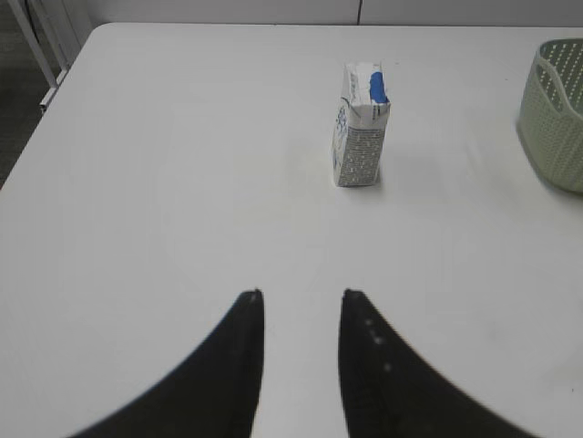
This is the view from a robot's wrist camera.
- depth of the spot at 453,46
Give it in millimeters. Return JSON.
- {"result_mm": 633}
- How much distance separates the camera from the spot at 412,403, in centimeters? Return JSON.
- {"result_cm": 6.9}
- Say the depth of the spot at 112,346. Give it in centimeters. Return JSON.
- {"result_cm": 34.6}
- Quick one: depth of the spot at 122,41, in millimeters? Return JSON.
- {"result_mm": 620}
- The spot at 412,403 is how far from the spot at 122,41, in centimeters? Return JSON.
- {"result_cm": 65.8}
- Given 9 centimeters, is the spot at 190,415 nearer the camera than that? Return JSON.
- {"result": true}
